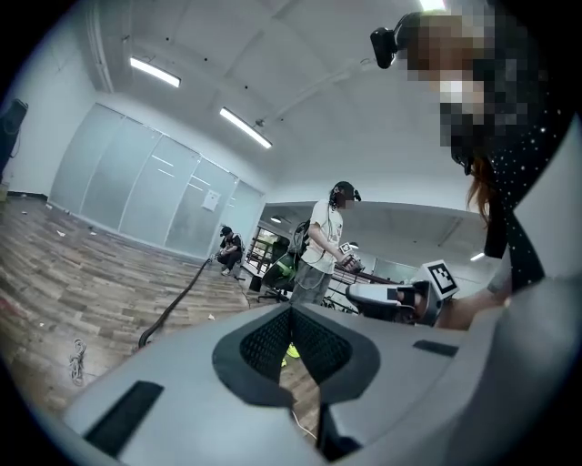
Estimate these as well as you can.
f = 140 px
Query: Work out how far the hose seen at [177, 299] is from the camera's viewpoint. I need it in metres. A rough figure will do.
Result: 1.2 metres
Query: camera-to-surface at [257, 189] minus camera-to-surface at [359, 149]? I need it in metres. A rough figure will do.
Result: 1.5 metres
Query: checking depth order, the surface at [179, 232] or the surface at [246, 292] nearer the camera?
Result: the surface at [246, 292]
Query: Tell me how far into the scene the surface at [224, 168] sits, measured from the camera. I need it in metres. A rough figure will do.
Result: 3.3 metres
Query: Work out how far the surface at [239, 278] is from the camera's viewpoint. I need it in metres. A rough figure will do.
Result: 2.9 metres
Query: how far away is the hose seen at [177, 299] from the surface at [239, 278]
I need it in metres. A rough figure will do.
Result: 1.7 metres
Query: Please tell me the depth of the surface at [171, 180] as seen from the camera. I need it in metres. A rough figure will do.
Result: 2.5 metres
